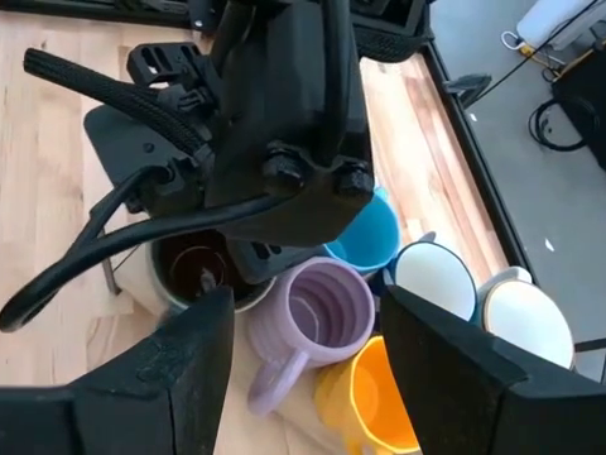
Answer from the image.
From the viewpoint of this photo, the ribbed lilac mug seen at column 314, row 312 is 15.5 inches away.
The distance between the lens and pixel column 548, row 334 is 15.0 inches.
Pixel column 306, row 293 sits 15.2 inches from the camera.
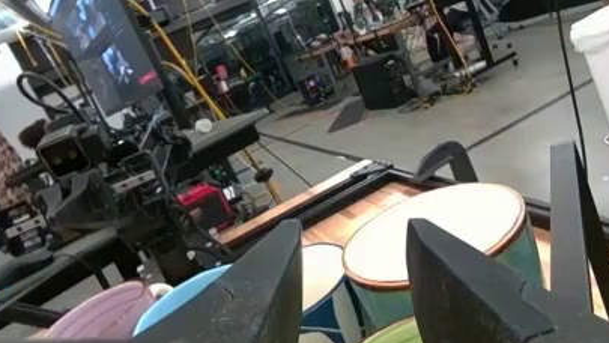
From the viewpoint of this photo, pixel column 63, row 285 is 39.3 inches away.
The distance between the lens and pixel column 54, row 196 is 21.3 inches.
Pixel column 549, row 107 sits 131.9 inches from the camera.
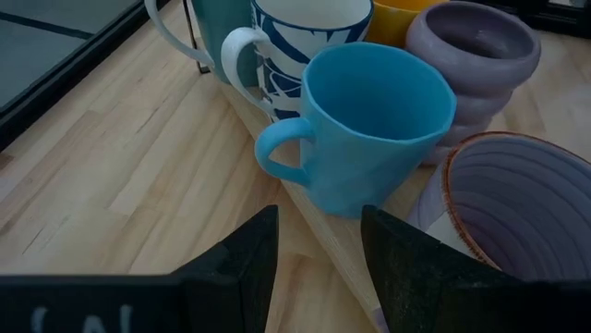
From the viewpoint of this photo, the bright blue mug seen at column 369, row 120 is 8.8 inches away.
The distance between the lens and pixel column 202, row 259 is 2.6 inches.
Pixel column 518, row 230 sits 6.6 inches from the camera.
